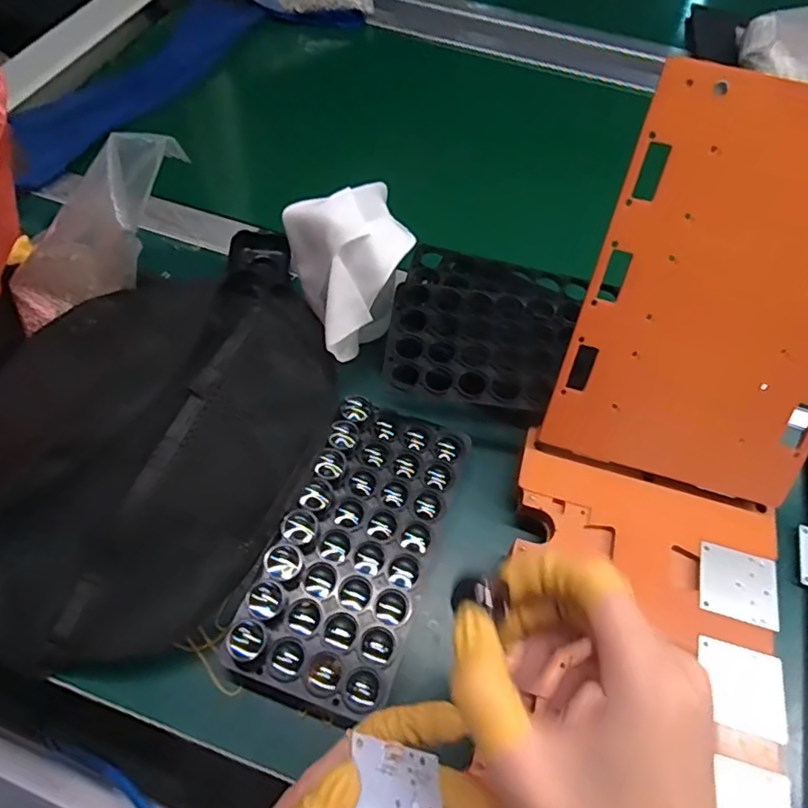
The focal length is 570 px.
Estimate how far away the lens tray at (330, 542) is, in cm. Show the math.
Edge pixels: (415, 417), (293, 700)
Real span ≈ 19.8 cm
Apparent span = √((415 - 293)² + (700 - 417)²) = 308 px
Depth = focal length · real span / apparent span = 570 · 19.8 / 308 = 36.6 cm
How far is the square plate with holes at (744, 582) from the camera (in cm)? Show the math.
Edge pixels: (701, 542), (777, 632)
Real span ≈ 7.4 cm
Apparent span = √((777 - 701)² + (632 - 542)²) = 118 px
Depth = focal length · real span / apparent span = 570 · 7.4 / 118 = 35.7 cm
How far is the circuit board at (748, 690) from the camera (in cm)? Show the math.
Edge pixels: (701, 636), (786, 744)
Real span ≈ 7.9 cm
Apparent span = √((786 - 701)² + (744 - 636)²) = 137 px
Depth = focal length · real span / apparent span = 570 · 7.9 / 137 = 32.9 cm
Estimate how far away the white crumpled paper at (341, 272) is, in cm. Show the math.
Edge pixels: (293, 203), (356, 357)
Real span ≈ 12.6 cm
Apparent span = √((356 - 293)² + (357 - 203)²) = 166 px
Depth = focal length · real span / apparent span = 570 · 12.6 / 166 = 43.3 cm
